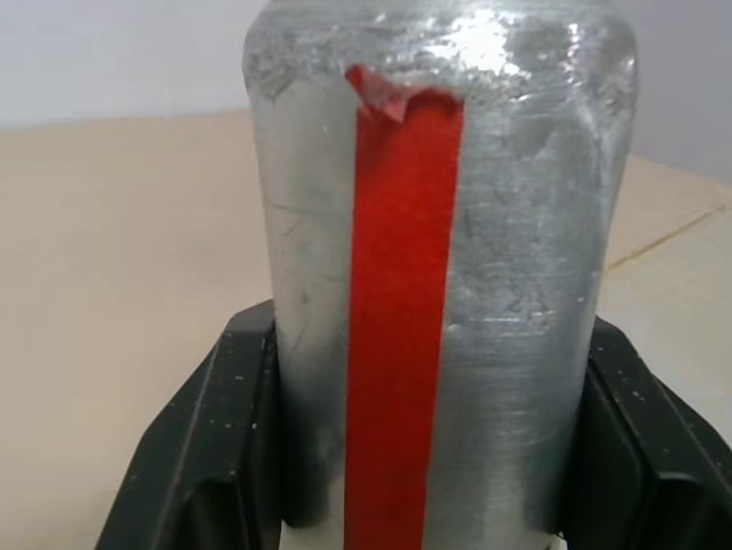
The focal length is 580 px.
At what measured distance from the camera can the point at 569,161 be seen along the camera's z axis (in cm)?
5.8

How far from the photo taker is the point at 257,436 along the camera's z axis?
0.063 m

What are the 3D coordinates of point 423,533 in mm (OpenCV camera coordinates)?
(7, 31, 68)

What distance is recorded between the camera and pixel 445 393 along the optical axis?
0.201 feet

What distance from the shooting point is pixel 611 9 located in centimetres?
6.1

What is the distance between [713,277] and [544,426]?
1.236 ft

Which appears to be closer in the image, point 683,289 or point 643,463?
point 643,463

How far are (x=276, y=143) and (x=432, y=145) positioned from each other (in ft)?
0.057

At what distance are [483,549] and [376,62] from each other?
57mm

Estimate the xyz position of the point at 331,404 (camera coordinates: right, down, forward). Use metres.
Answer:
(-0.004, 0.015, 0.065)

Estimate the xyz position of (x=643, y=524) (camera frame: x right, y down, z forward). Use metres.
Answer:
(0.030, 0.027, 0.061)

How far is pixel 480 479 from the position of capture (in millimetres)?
65

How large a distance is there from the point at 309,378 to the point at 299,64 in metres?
0.034

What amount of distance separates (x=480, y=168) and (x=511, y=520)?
4.3 centimetres

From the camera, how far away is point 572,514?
7.3cm

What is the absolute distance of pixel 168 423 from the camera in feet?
0.210

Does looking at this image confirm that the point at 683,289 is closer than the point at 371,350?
No

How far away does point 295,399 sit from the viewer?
0.070 m

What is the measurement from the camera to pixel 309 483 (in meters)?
0.072

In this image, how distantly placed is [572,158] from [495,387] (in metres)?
0.025
